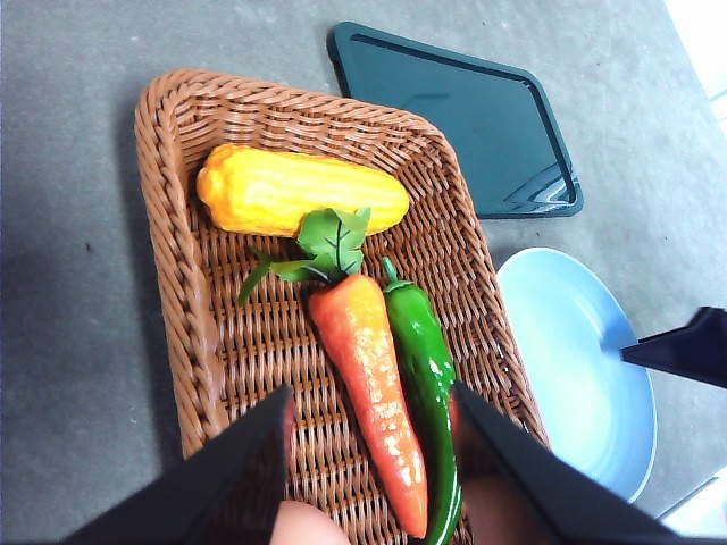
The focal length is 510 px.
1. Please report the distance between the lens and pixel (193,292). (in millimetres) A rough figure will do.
210 millimeters
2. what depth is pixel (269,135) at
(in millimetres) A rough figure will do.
290 millimeters
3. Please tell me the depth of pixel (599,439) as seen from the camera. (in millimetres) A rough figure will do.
414 millimeters
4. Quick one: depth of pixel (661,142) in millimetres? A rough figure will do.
721 millimeters
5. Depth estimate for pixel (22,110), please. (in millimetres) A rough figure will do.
261 millimeters
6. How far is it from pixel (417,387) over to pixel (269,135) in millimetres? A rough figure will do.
167 millimeters
